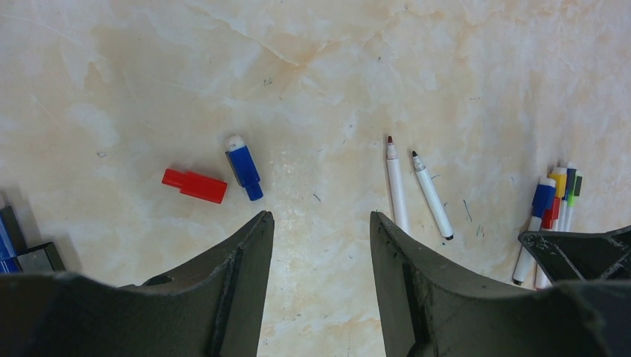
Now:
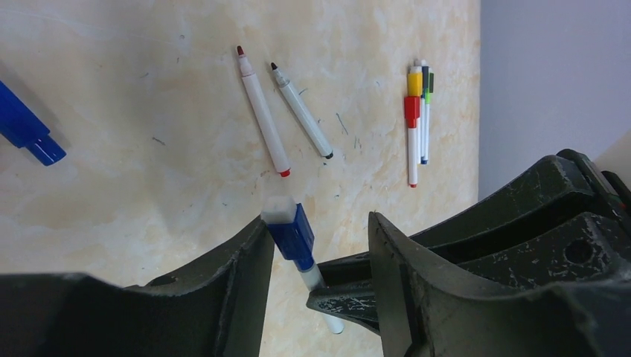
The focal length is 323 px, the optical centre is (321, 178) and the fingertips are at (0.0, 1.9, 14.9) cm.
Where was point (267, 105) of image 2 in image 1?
[402, 183]
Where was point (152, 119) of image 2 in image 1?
[317, 181]
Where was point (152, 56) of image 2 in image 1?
[328, 137]
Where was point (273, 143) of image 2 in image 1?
[399, 214]
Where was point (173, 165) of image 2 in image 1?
[322, 217]
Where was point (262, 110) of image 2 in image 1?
[396, 187]
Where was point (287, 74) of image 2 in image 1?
[424, 160]
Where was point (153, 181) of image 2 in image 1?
[306, 225]
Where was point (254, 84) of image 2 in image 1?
[395, 166]
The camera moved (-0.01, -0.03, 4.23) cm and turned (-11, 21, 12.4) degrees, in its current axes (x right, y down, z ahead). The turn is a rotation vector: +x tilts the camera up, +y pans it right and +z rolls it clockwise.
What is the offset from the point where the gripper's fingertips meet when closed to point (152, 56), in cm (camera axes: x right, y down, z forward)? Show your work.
Same point in image 1: (328, 137)
Lens distortion: small, but the shift is too small to rely on once the turn is undone
Depth by eye ≈ 15.8 cm
Right of the camera ≈ -8.4 cm
Down from the camera ≈ -6.1 cm
Offset = (right, down, depth) − fingertips = (-8.4, -6.1, 15.8) − (0.0, 1.9, 14.9) = (-8.4, -8.0, 0.9) cm
Is that point where the fingertips would close? no
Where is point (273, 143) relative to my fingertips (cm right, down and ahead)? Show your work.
Same point in image 1: (399, 214)
Lens distortion: small
Corrected for the turn = (399, 214) rotated by (11, -21, -12.4) degrees = (279, 147)
Disparity in x = 279 − 273 = 6 px, too small to triangulate
Depth by eye ≈ 21.3 cm
Right of the camera = (x − centre x) × depth / focal length = (273 − 321) × 21.3 / 323 = -3.2 cm
Down from the camera = (y − centre y) × depth / focal length = (143 − 178) × 21.3 / 323 = -2.3 cm
Offset = (right, down, depth) − fingertips = (-3.2, -2.3, 21.3) − (0.0, 1.9, 14.9) = (-3.2, -4.2, 6.4) cm
Is that point where the fingertips would close? no
